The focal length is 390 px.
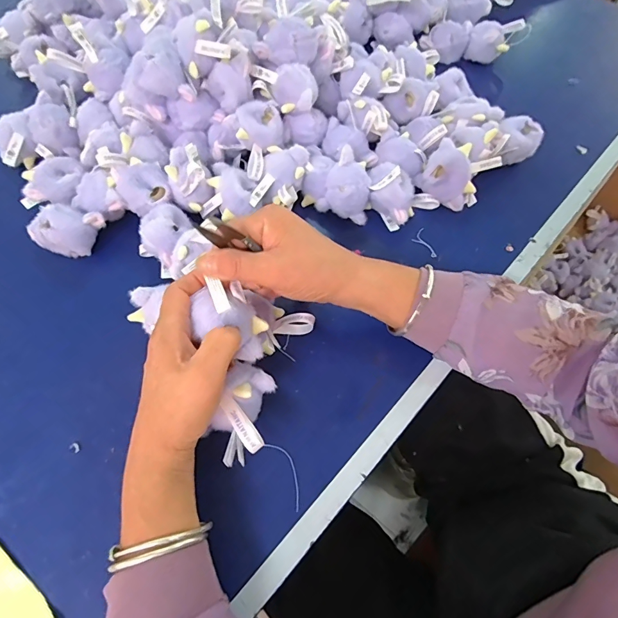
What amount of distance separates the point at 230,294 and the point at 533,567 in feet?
1.068

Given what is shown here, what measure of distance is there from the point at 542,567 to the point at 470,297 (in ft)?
0.727

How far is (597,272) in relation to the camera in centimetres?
95.6

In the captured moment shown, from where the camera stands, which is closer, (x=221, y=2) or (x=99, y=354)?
(x=99, y=354)

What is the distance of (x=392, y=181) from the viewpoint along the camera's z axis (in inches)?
16.25

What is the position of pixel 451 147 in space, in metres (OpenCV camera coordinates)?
(0.156, -0.178, 0.431)

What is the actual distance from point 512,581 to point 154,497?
286 mm

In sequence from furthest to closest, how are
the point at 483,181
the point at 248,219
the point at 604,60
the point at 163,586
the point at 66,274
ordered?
the point at 604,60 > the point at 483,181 > the point at 66,274 > the point at 248,219 > the point at 163,586

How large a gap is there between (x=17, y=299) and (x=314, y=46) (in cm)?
41.1

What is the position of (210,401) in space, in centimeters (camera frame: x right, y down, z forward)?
(-6.8, 6.4, 27.3)

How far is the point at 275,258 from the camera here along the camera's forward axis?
11.61 inches

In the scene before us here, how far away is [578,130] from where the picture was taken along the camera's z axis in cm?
51.2

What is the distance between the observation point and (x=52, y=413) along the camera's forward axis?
349mm

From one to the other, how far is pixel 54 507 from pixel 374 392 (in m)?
0.278

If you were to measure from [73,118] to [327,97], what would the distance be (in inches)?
11.89

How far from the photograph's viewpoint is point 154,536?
25.3cm

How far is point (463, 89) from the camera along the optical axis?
0.501 metres

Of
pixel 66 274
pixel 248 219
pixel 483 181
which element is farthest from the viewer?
pixel 483 181

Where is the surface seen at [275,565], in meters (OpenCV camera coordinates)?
(-0.026, 0.200, 0.306)

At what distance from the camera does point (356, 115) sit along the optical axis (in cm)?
46.2

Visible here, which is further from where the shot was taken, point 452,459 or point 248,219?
point 452,459

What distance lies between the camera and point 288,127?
45.3 cm

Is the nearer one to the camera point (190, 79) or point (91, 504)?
point (91, 504)
